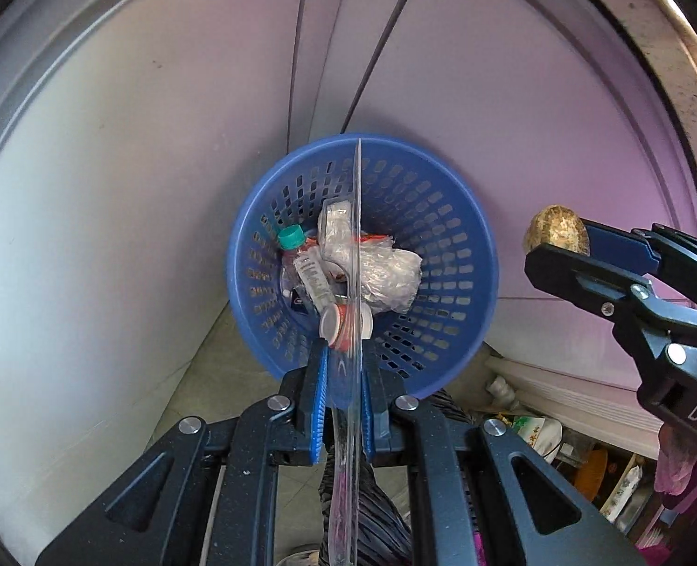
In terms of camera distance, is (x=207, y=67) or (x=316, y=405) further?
(x=207, y=67)

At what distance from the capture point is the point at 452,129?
22.4 centimetres

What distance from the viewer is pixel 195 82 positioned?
10.5 centimetres

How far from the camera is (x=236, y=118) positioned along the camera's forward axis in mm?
172

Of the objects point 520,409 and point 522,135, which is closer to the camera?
point 522,135

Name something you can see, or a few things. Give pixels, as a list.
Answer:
- flat clear plastic pack (355, 270)

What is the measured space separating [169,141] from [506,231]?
340mm

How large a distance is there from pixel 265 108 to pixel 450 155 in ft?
0.598

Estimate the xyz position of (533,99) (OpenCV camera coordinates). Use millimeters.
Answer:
(131, -128, 140)

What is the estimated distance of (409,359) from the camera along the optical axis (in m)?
0.309

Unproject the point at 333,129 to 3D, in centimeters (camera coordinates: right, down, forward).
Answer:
(-1.8, -19.5, 32.8)

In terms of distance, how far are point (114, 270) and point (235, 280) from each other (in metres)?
0.099

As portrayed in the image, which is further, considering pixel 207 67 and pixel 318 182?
pixel 318 182

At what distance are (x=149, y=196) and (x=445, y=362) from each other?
277 millimetres

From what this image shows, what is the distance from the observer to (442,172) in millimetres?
259

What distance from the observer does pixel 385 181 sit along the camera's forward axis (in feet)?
1.037

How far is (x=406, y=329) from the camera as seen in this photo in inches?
15.15

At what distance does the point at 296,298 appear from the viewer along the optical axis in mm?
423
